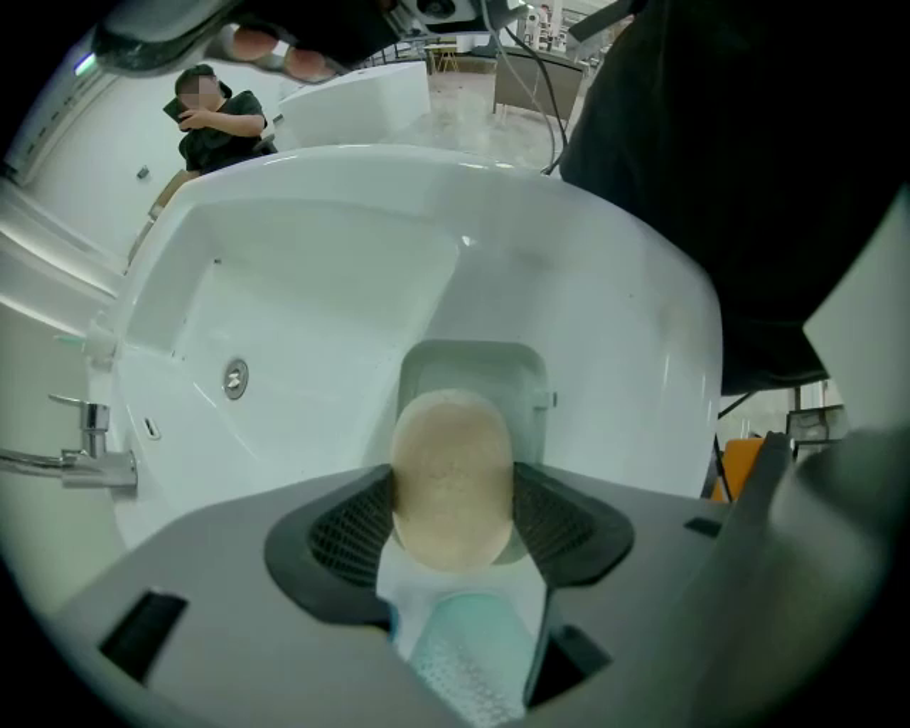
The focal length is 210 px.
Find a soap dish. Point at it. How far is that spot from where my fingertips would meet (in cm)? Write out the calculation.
Where the fingertips would meet: at (468, 460), depth ≈ 11.0 cm
Soap dish: at (477, 368), depth ≈ 11.3 cm
Ahead = object depth − fingertip depth = 11.3 − 11.0 = 0.3 cm
Right of the fingertips ≈ 0.4 cm
Down from the fingertips ≈ -5.0 cm
Distance = √(ahead² + right² + down²) = √(0.3² + 0.4² + (-5.0)²) = 5.0 cm
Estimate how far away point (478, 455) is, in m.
0.087
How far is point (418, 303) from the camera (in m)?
0.126
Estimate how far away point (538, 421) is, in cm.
11.0
